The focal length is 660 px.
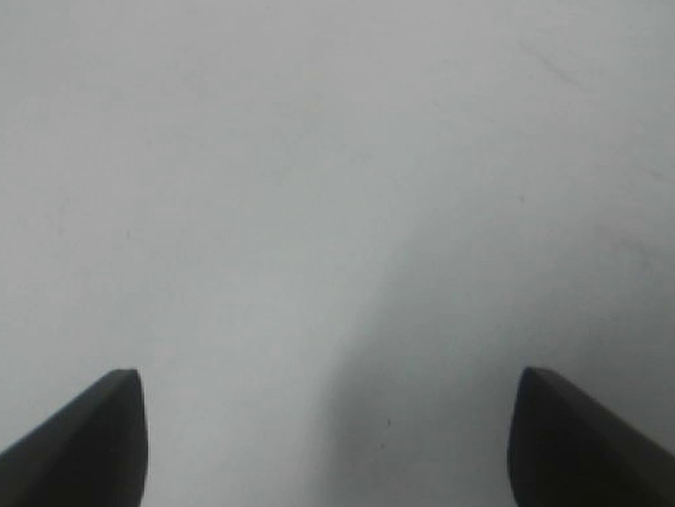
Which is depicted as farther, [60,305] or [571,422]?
[60,305]

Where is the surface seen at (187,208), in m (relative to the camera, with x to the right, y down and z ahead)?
(-0.051, -0.015, 0.222)

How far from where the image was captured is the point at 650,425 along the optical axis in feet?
0.626

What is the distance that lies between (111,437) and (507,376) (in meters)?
0.130

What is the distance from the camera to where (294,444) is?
203 millimetres

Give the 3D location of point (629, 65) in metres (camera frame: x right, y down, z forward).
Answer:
(0.092, -0.059, 0.211)

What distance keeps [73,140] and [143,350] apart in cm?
8.0

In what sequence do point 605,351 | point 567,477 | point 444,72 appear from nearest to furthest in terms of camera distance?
point 567,477
point 605,351
point 444,72

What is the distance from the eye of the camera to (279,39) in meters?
0.230

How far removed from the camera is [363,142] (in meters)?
0.218

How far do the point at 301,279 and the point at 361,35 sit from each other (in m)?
0.086

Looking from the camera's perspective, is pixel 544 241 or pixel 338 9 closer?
pixel 544 241

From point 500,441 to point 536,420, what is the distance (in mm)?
93

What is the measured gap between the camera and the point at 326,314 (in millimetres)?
209

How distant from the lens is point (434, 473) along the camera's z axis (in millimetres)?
196

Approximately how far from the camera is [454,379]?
0.200m

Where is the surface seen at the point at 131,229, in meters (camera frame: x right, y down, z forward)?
(-0.070, -0.008, 0.224)

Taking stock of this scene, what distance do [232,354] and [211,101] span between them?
0.287ft

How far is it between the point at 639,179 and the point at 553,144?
0.089ft

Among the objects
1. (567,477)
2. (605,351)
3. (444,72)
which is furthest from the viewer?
(444,72)

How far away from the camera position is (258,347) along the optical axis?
0.688 ft

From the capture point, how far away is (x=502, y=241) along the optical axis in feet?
0.675
